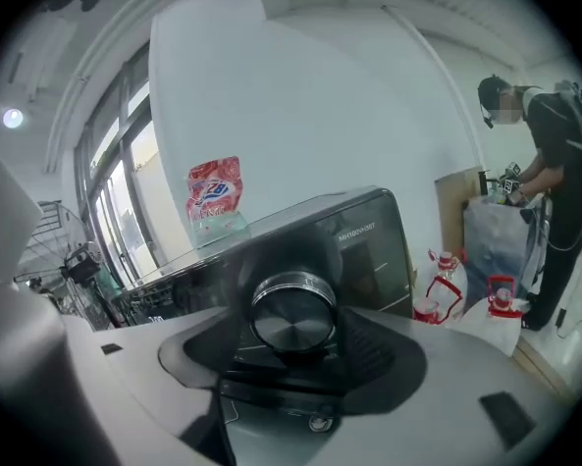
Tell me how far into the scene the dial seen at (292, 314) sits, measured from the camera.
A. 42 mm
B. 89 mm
B.
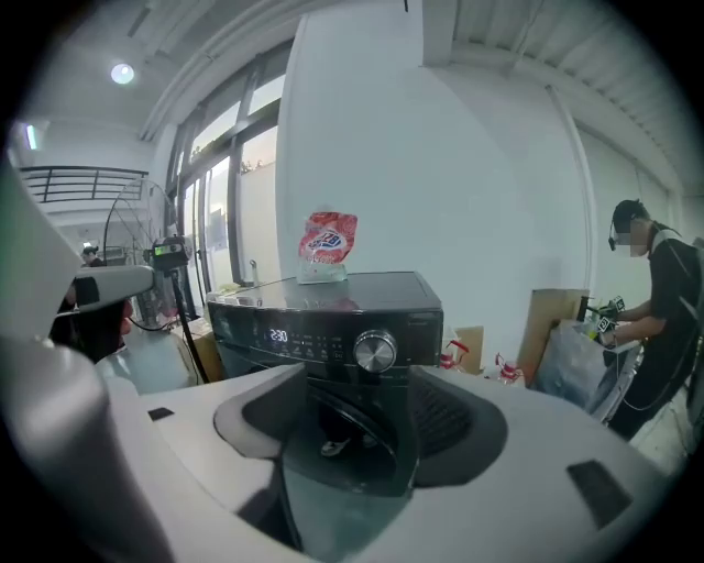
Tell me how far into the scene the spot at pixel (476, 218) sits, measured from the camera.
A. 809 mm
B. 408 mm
A.
